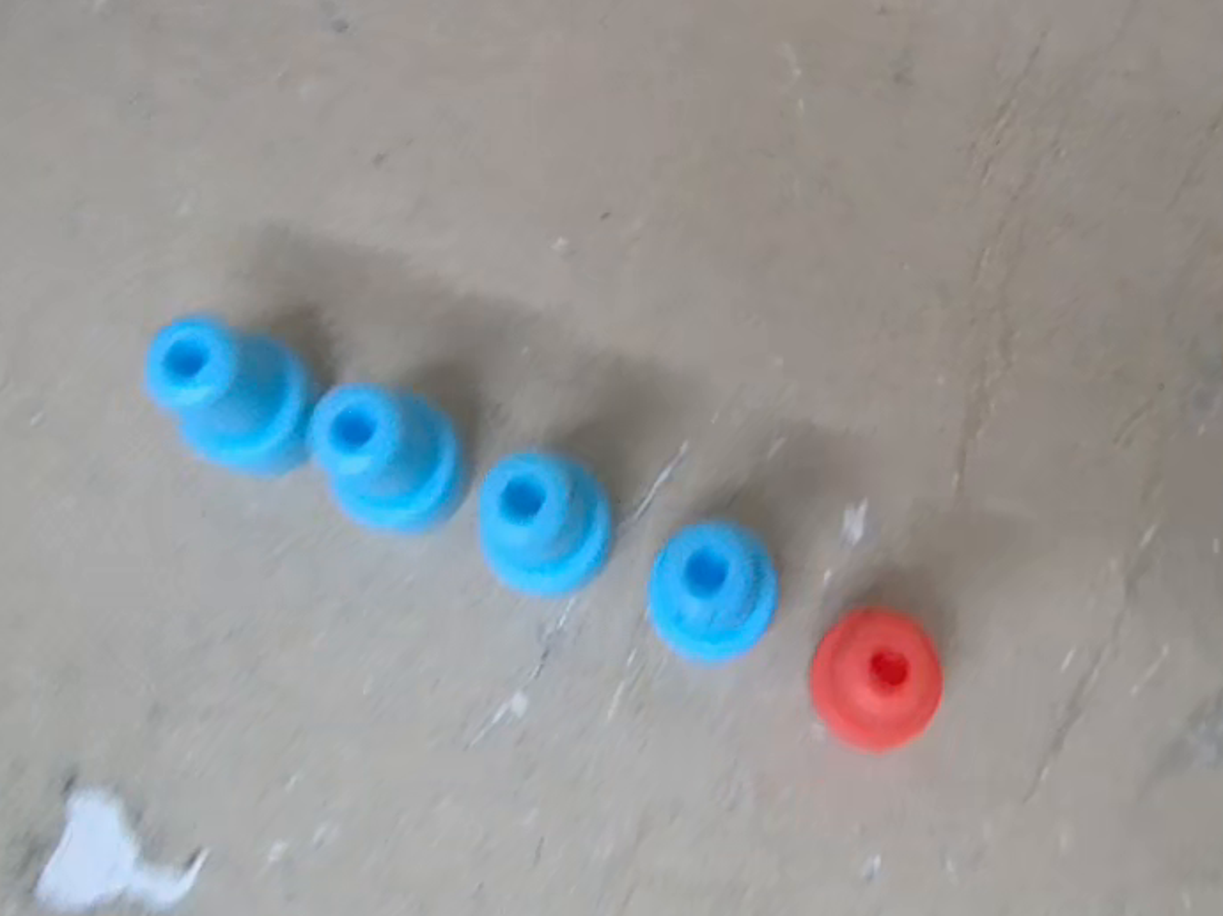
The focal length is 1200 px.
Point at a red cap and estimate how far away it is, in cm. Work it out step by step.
Position in the image: (880, 677)
Edges: (828, 631), (925, 728)
Size in the image = sqrt((925 - 828)^2 + (728 - 631)^2) = 137 px
Real size: about 2.4 cm
Depth = focal length * real size / size in the image = 1200 * 2.4 / 137 = 21.0 cm
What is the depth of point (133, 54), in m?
0.273
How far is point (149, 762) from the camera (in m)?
0.241
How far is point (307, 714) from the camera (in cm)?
24.5
